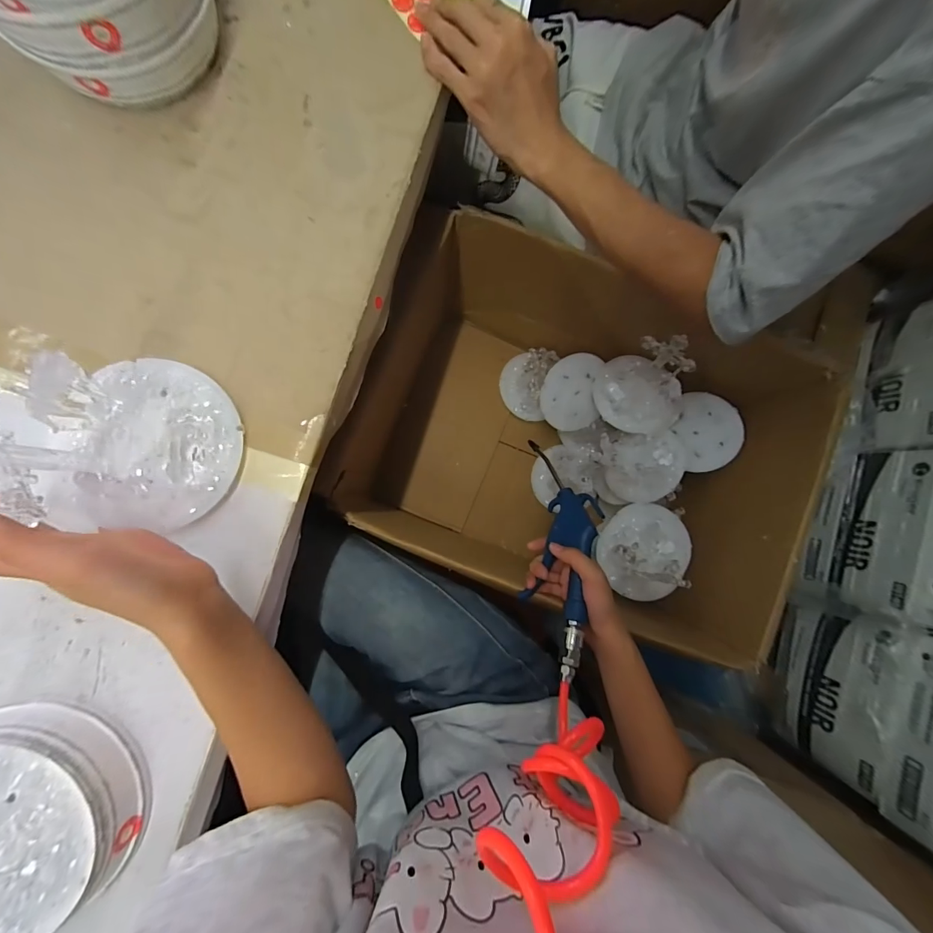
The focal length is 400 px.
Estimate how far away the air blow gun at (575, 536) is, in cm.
46.0
